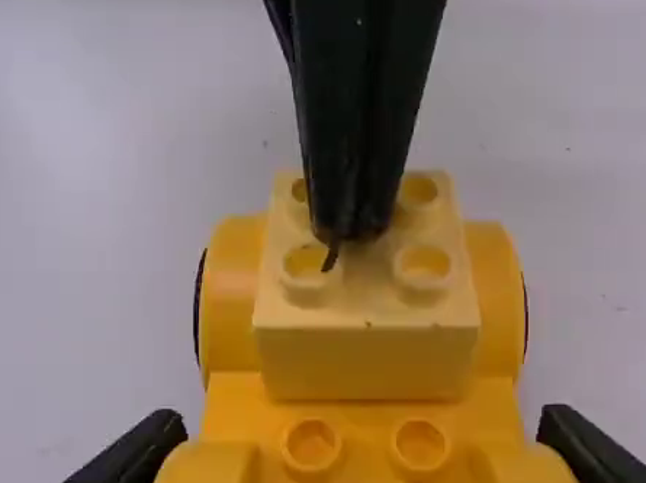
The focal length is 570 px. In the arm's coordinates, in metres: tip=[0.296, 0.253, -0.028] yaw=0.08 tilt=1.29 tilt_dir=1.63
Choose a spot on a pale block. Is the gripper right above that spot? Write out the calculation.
Pale block: at (365, 360)
Spot straight below the gripper: (367, 440)
Offset right in the image ≈ -0.001 m
Offset up in the image ≈ 0.003 m
Image right, in the arm's axes = (cos(yaw), sin(yaw)) = (cos(0.08), sin(0.08)) = (0.997, 0.080)
Image up, in the arm's axes = (-sin(yaw), cos(yaw)) = (-0.080, 0.997)
Move = offset right * image right + offset up * image up = -0.001 * (0.997, 0.080) + 0.003 * (-0.080, 0.997) = (-0.001, 0.003) m
New position = tip + move = (0.296, 0.253) + (-0.001, 0.003) = (0.295, 0.256) m
Distance to move = sqrt((-0.001)^2 + 0.003^2) = 0.003 m
Lined up (within 0.02 m)? 0.003 < 0.02, so yes
